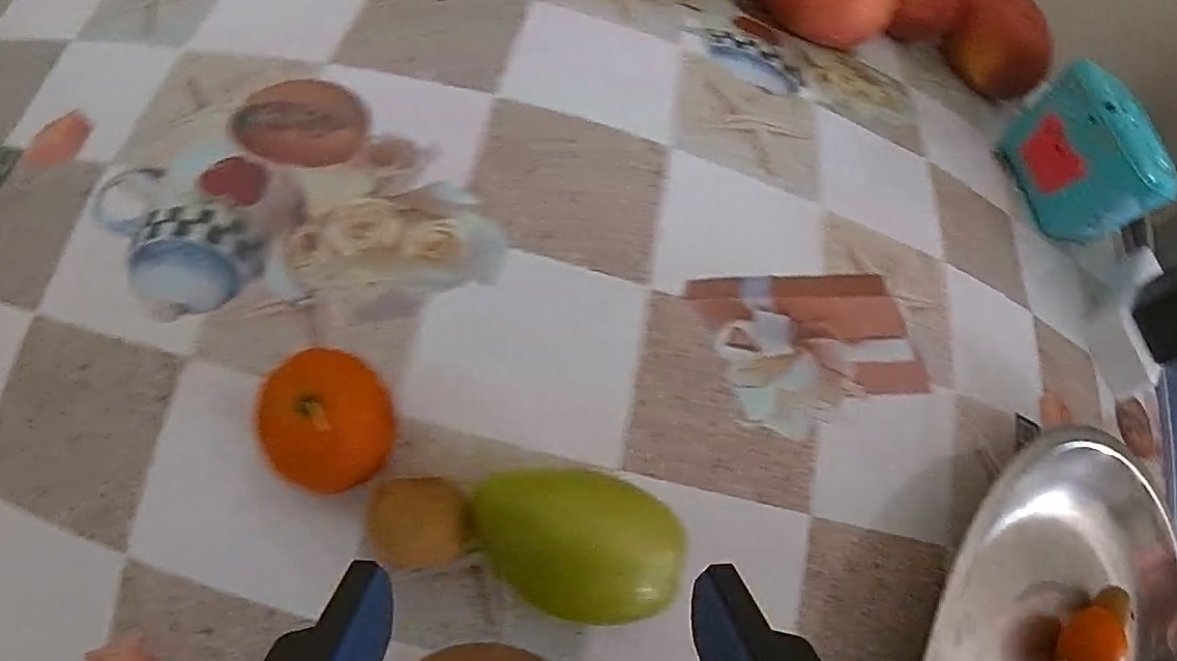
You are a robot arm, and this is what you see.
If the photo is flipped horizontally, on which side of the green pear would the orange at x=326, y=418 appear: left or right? Right.
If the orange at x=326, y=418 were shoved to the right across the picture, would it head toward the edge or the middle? The middle.
